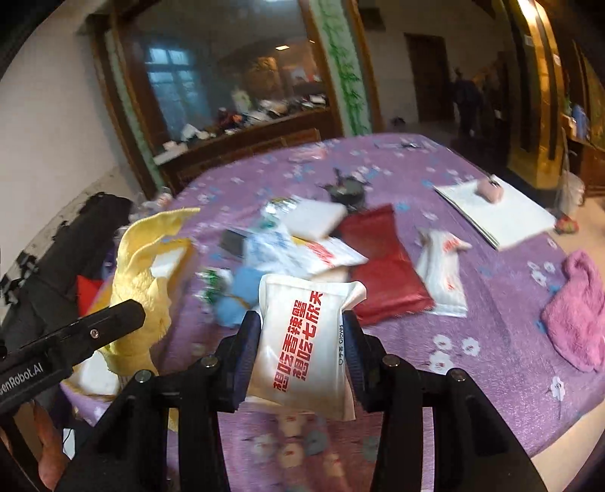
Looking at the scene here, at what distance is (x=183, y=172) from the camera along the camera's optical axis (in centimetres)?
133.9

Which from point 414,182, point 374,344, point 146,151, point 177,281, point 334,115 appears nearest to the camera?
point 374,344

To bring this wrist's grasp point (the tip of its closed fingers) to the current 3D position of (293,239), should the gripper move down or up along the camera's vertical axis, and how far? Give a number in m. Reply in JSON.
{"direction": "up", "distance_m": 0.057}

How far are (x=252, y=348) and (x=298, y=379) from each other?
2.7cm

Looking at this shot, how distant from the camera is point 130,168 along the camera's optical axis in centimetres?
146.5

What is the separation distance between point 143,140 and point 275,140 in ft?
3.305

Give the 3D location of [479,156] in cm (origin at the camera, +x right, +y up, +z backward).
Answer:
(201.2, 111.8, -185.4)

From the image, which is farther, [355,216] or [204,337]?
[355,216]

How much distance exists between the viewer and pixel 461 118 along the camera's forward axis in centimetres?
214.8

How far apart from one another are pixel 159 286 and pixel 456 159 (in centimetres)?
63.9

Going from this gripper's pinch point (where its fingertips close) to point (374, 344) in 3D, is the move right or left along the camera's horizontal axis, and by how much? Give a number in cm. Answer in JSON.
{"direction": "right", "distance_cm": 2.9}

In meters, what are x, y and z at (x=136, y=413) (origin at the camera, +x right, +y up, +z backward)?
(-0.050, -0.048, -0.045)

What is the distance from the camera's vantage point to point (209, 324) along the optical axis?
0.259 metres

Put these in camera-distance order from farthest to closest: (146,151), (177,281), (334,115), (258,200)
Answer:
1. (146,151)
2. (334,115)
3. (258,200)
4. (177,281)

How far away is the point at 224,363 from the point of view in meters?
0.075

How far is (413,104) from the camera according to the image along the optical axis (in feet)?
10.464

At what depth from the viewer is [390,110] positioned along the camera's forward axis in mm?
3336

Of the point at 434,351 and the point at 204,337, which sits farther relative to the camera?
the point at 204,337

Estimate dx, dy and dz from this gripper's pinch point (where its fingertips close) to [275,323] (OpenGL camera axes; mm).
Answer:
(-14, 1, 10)

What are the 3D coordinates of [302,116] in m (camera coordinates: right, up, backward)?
(0.015, 0.764, -1.115)

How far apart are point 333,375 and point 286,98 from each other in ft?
4.920

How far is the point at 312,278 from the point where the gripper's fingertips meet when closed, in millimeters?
93

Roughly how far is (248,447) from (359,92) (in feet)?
5.110

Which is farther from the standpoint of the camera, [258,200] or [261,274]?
[258,200]

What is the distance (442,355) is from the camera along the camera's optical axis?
0.161 m

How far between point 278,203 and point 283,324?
317 mm

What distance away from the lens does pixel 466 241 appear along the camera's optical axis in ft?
0.826
